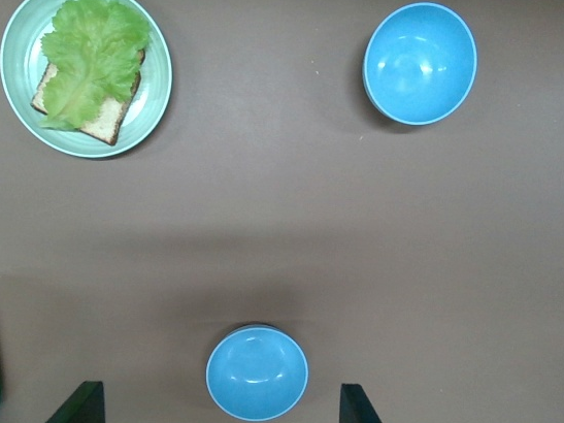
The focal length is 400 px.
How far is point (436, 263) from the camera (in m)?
0.565
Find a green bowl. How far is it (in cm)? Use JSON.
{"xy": [23, 63], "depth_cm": 48.3}
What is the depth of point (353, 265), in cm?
56.0
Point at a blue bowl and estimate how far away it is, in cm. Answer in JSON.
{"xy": [422, 56], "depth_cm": 50.6}
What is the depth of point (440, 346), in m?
0.589
